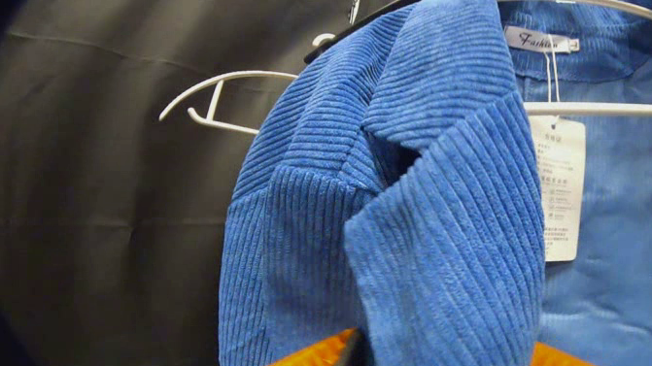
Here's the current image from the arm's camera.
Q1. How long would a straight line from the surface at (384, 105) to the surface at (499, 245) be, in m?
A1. They're about 0.080 m apart.

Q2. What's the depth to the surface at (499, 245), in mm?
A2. I'd say 79 mm.

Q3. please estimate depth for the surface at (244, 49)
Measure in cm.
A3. Roughly 74.8 cm from the viewpoint.

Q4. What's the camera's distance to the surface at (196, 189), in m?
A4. The surface at (196, 189) sits about 0.658 m away.

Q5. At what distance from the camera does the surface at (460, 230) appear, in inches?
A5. Roughly 3.3 in.

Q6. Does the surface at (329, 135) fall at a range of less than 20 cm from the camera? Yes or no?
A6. yes

